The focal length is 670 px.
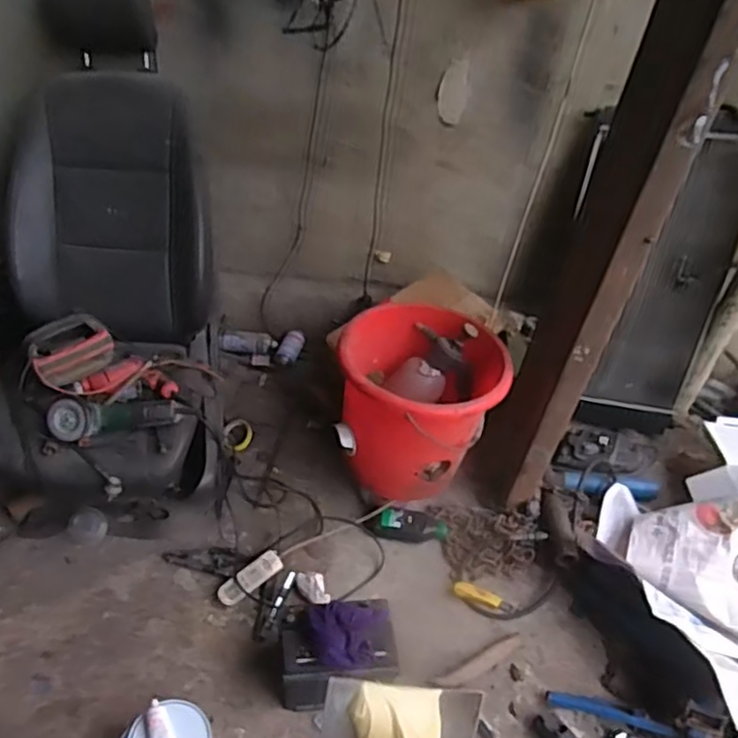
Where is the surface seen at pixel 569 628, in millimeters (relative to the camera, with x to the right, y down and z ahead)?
(480, 640, 1562)

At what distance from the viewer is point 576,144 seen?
6.153 ft

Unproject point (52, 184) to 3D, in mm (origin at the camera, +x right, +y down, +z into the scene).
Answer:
(-814, -445, 1757)

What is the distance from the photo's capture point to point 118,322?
1.735m

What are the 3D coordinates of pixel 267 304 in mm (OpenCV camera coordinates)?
(-338, -175, 2186)

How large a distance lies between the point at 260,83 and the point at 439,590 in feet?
4.570

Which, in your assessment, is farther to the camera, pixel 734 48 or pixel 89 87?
pixel 89 87

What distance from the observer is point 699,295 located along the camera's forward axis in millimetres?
1921

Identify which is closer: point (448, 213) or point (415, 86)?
point (415, 86)

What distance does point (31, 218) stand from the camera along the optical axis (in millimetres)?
1730

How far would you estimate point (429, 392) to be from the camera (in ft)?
5.298

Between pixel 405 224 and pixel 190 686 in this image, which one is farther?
pixel 405 224

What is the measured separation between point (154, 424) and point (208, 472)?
0.179m

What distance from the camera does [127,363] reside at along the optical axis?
5.420 feet

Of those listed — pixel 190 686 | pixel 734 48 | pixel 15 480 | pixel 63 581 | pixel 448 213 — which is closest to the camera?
pixel 734 48

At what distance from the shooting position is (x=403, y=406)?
4.474 feet

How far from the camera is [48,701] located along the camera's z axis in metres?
1.230

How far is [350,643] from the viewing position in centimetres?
123.4

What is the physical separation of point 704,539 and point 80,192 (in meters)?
1.735

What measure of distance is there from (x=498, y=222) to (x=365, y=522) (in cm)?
95.2

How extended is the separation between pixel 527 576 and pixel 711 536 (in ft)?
1.401

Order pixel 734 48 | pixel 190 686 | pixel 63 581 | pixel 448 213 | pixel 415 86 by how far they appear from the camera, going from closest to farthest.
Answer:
pixel 734 48 < pixel 190 686 < pixel 63 581 < pixel 415 86 < pixel 448 213

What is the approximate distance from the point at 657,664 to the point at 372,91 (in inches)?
59.08
